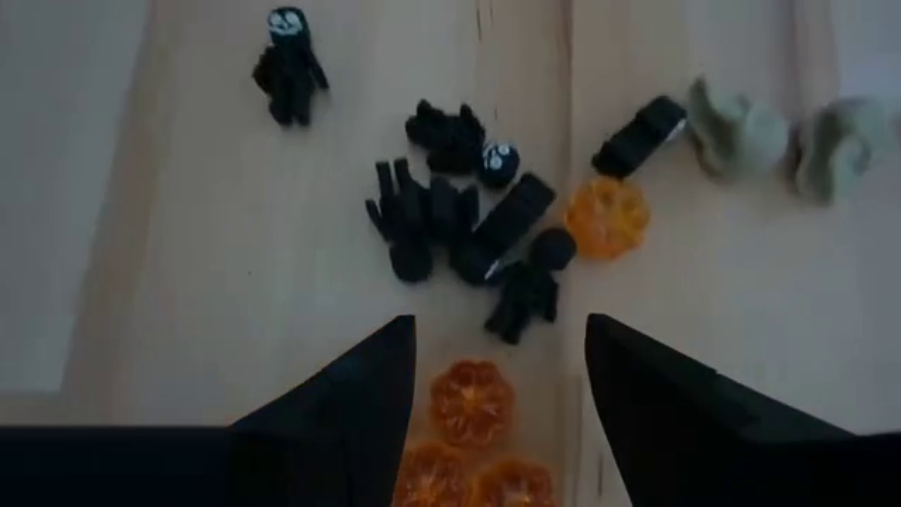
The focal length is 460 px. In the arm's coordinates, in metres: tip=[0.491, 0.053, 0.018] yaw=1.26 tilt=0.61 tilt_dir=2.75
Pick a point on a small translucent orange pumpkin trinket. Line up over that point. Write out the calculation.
Small translucent orange pumpkin trinket: pixel (608, 213)
Going straight down, the gripper lands at: (482, 340)
Offset right in the picture ≈ 0.034 m
Offset up in the picture ≈ 0.034 m
Picture right, in the arm's axes = (cos(yaw), sin(yaw)) = (cos(1.26), sin(1.26)) = (0.306, 0.952)
Picture up, in the arm's axes = (-sin(yaw), cos(yaw)) = (-0.952, 0.306)
Move = offset right * picture right + offset up * picture up = 0.034 * (0.306, 0.952) + 0.034 * (-0.952, 0.306) = (-0.022, 0.043) m
Goal = tip + move = (0.491, 0.053) + (-0.022, 0.043) = (0.469, 0.096) m
Distance to move = sqrt((-0.022)^2 + 0.043^2) = 0.048 m
Lined up to begin with (within 0.02 m)? 0.048 >= 0.02, so no
